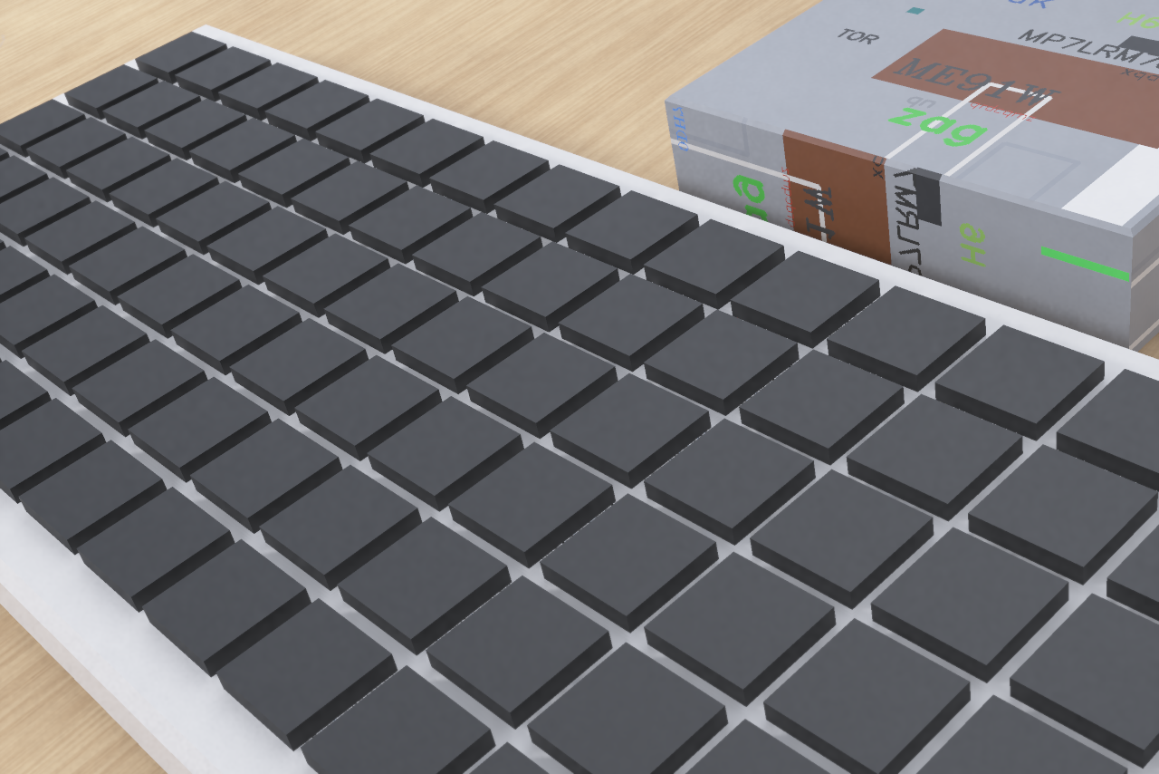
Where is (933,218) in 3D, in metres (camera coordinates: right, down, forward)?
(0.057, -0.027, 0.246)

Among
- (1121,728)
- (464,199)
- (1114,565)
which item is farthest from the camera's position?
(464,199)

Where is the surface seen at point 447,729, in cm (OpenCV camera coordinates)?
(-1.5, 3.9, 17.6)

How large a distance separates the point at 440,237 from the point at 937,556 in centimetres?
11.6

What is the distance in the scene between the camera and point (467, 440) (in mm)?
219

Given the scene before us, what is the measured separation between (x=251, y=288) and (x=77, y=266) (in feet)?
0.134

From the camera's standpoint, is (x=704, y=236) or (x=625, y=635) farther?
(x=704, y=236)

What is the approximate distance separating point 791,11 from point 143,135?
149mm

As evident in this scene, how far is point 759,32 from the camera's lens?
0.350m

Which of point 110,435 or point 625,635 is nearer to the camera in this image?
point 625,635

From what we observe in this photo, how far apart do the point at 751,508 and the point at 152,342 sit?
0.113 meters

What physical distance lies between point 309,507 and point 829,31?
0.141 meters

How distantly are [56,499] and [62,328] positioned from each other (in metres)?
0.050

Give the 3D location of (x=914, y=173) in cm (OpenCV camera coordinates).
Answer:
(5.3, -3.4, 24.4)

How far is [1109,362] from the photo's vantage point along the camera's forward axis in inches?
8.32

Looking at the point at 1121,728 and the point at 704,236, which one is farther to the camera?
the point at 704,236

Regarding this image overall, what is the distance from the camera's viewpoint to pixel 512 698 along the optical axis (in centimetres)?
17.8

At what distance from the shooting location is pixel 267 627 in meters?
0.198

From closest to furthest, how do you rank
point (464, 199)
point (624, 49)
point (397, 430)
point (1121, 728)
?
point (1121, 728)
point (397, 430)
point (464, 199)
point (624, 49)

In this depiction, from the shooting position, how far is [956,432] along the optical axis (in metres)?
0.201

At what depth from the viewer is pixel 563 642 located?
7.24 inches

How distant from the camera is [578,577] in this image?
0.631ft

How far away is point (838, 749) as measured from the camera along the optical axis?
164 mm
